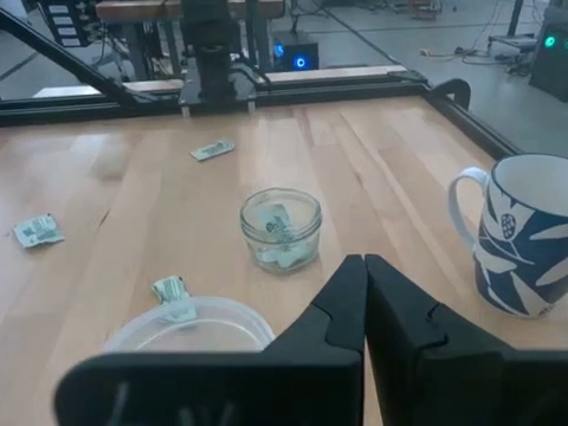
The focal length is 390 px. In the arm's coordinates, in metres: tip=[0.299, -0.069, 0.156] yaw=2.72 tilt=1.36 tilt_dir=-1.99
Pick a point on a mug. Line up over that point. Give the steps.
Mug: at (557, 244)
Spot straight below the gripper: below the image
Offset right in the image ≈ 0.136 m
Offset up in the image ≈ 0.117 m
Image right, in the arm's axes = (cos(yaw), sin(yaw)) = (cos(2.72), sin(2.72)) = (-0.912, 0.409)
Image up, in the arm's axes = (-sin(yaw), cos(yaw)) = (-0.409, -0.912)
Move = offset right × image right + offset up × image up = 0.136 × (-0.912, 0.409) + 0.117 × (-0.409, -0.912) = (-0.172, -0.051) m
Target = tip + move = (0.299, -0.069) + (-0.172, -0.051) = (0.127, -0.120) m
Length of the move = √((-0.172)² + (-0.051)²) = 0.179 m
Lined up to begin with (within 0.02 m)? 0.179 ≥ 0.02, so no
